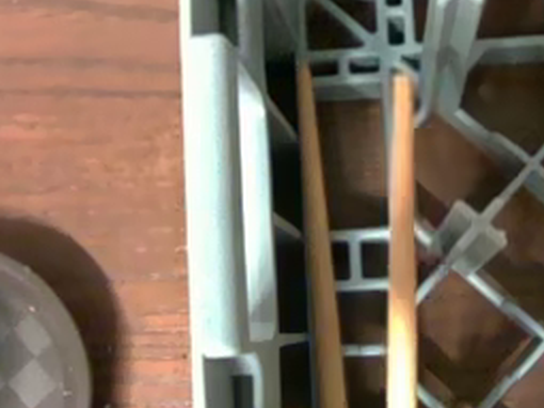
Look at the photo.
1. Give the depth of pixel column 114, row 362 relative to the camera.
24.1 centimetres.
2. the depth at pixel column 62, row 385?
24.0 centimetres.
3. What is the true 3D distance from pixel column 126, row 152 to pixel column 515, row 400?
15.6 centimetres.
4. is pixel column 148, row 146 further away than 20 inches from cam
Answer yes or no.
No.
